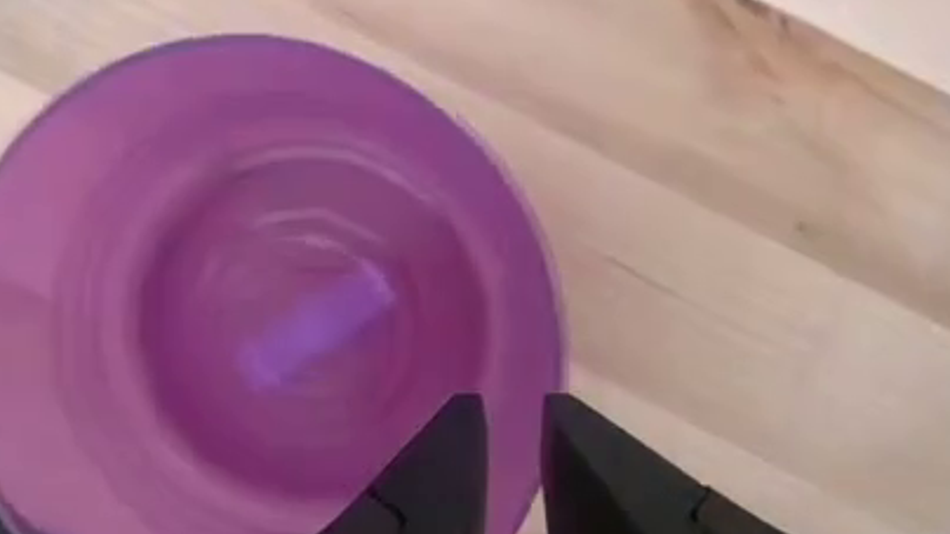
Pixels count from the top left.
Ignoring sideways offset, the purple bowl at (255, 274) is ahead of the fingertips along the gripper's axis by 5.1 centimetres.
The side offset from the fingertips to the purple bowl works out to 5.0 centimetres left.
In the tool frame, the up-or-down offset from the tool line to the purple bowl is 0.5 centimetres up.
